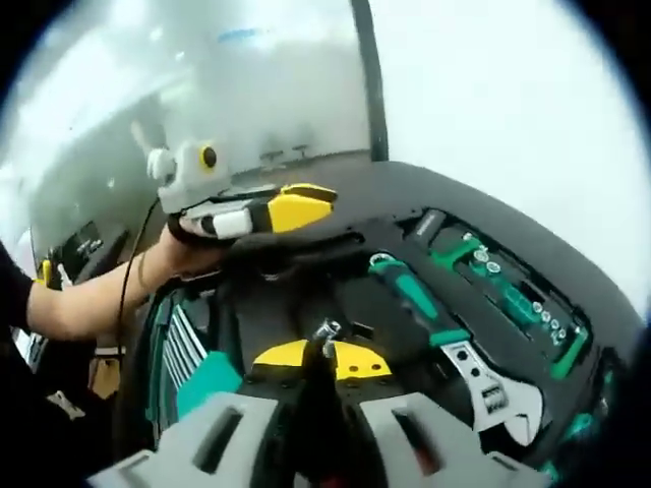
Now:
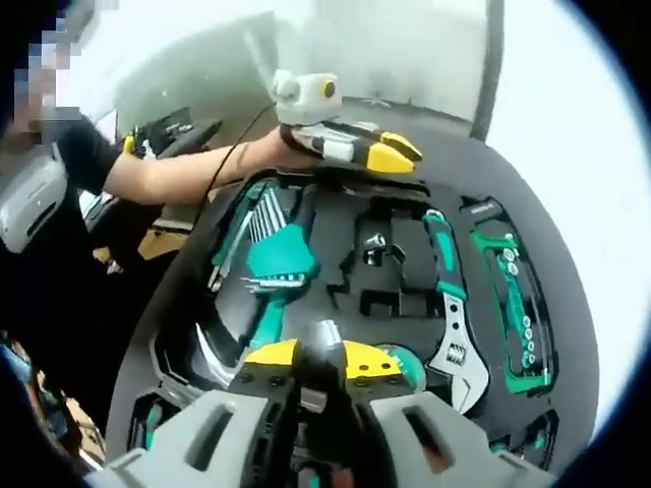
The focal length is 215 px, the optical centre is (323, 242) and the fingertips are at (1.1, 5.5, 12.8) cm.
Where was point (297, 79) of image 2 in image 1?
[174, 156]
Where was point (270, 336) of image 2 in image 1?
out of view
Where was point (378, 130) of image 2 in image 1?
[277, 187]
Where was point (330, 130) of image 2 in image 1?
[220, 204]
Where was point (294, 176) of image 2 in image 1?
[202, 279]
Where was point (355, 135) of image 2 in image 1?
[249, 199]
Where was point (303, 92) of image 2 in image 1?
[179, 166]
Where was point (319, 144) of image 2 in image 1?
[211, 225]
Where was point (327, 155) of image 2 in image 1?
[223, 235]
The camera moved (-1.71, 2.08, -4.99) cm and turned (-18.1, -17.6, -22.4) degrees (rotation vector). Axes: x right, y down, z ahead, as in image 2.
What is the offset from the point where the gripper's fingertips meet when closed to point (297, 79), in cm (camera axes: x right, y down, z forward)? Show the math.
In image 1: (174, 156)
Lens distortion: too large to triangulate
Depth ≈ 19.9 cm
Right of the camera ≈ -3.1 cm
Down from the camera ≈ -19.3 cm
From the fingertips = (right, down, depth) - fingertips = (-3.1, -19.3, 19.9) - (1.1, 5.5, 12.8) = (-4.2, -24.8, 7.1) cm
Between the fingers? no
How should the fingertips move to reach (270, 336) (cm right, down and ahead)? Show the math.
In image 1: out of view, so can't triangulate
Depth ≈ 13.8 cm
Right of the camera ≈ -3.7 cm
Down from the camera ≈ 6.6 cm
From the fingertips = (right, down, depth) - fingertips = (-3.7, 6.6, 13.8) - (1.1, 5.5, 12.8) = (-4.8, 1.1, 1.0) cm
Between the fingers? maybe
